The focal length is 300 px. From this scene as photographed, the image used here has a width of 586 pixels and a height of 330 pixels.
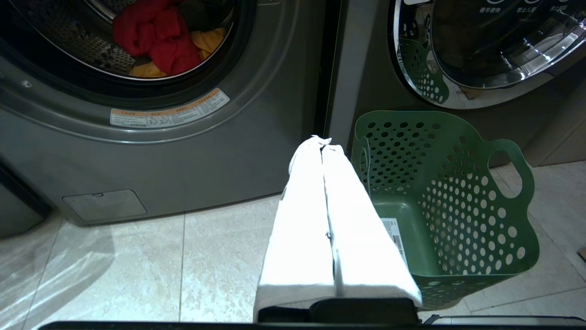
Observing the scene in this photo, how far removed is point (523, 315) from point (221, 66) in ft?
2.870

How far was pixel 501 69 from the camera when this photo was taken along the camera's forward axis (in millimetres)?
651

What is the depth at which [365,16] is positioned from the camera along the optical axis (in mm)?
528

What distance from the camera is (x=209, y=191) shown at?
793mm

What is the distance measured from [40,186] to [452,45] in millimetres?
931

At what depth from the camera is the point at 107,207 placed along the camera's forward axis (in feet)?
2.481

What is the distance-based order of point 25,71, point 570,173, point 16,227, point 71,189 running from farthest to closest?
point 570,173, point 16,227, point 71,189, point 25,71

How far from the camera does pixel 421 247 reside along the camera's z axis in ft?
2.615

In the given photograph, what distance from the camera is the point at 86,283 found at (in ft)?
2.359

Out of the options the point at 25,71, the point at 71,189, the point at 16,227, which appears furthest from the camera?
the point at 16,227

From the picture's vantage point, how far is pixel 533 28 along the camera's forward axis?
1.939 feet

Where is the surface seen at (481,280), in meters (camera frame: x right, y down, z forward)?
(0.311, 0.181, 0.484)

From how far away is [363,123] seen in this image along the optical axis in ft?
2.282

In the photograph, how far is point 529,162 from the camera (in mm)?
999

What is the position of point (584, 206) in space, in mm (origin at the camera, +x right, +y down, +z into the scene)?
(888, 109, 897)

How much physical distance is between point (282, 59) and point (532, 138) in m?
0.825

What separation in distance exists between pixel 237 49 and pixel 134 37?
0.887 ft

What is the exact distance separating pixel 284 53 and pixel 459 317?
2.274ft

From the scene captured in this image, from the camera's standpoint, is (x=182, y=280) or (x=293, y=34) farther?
(x=182, y=280)

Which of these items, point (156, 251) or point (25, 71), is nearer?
point (25, 71)

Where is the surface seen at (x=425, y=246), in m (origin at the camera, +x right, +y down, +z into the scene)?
(0.355, 0.204, 0.794)

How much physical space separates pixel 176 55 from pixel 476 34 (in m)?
0.648

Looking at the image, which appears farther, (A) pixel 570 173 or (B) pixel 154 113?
(A) pixel 570 173
